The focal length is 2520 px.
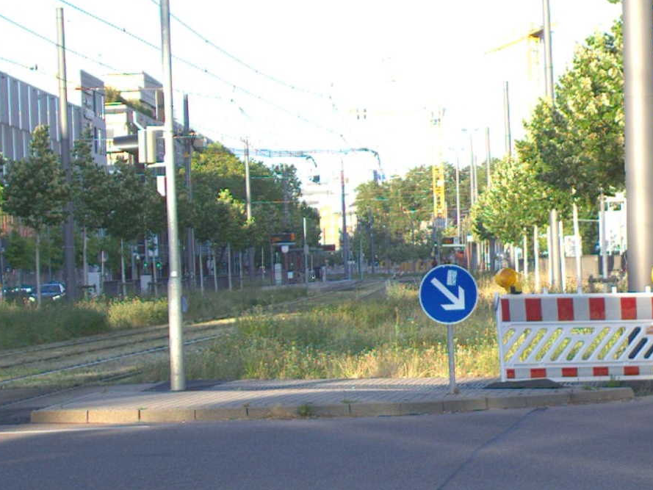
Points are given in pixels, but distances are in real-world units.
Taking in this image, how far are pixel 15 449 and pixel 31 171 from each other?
53303 millimetres

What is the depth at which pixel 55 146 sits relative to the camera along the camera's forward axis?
242ft

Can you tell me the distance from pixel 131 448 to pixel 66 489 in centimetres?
345

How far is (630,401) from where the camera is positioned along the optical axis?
84.1ft

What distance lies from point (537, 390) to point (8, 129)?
132 feet

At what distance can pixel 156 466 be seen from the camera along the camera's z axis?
1890 centimetres

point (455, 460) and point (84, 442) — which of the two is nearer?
point (455, 460)

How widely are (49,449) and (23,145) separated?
44244 millimetres

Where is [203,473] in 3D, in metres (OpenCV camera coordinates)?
(-0.88, 1.64, 18.14)

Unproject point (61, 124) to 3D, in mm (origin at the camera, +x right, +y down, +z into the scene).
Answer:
(-7724, -3485, 73688)

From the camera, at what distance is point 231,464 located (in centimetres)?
1888

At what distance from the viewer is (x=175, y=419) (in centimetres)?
2357

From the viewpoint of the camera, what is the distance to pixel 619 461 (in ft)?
60.0

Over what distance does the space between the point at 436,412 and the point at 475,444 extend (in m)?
3.89

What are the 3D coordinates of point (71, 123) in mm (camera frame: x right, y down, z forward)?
(-7468, -3545, 73975)

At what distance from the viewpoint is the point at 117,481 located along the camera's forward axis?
57.6 feet

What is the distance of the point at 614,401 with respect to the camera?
25.5 metres

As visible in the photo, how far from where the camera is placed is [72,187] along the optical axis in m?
73.4

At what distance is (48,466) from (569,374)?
920cm
